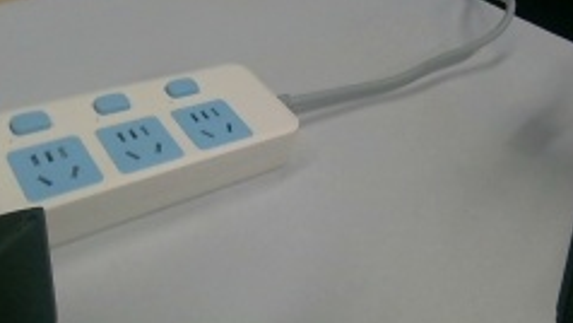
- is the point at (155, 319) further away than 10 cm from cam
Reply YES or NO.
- YES
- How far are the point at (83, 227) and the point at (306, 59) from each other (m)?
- Measured in 3D, the distance from the point at (83, 227) to the point at (306, 59) is 0.228 m.
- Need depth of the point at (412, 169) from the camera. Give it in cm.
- The camera is separated from the point at (412, 169) by 33.8 cm.
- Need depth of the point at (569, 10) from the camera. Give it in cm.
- The estimated depth of the point at (569, 10) from the camera is 63.1 cm.
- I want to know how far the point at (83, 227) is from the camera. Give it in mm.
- Relative to the camera, the point at (83, 227) sits at a depth of 237 mm.
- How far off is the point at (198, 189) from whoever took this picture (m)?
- Along the camera's viewing axis, the point at (198, 189) is 0.272 m out.
